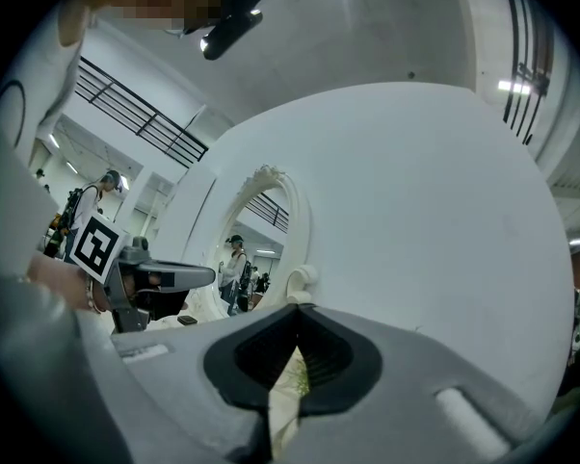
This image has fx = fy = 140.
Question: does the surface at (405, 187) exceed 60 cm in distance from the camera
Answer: No

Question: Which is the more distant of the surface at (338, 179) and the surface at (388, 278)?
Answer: The surface at (338, 179)

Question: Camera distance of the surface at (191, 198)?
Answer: 114.6 cm

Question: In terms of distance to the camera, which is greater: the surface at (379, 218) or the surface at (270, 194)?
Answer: The surface at (270, 194)

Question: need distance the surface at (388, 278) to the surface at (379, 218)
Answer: 14.5 cm

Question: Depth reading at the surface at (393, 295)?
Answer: 23.9 cm

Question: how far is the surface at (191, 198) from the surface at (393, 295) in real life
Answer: 147.5 cm

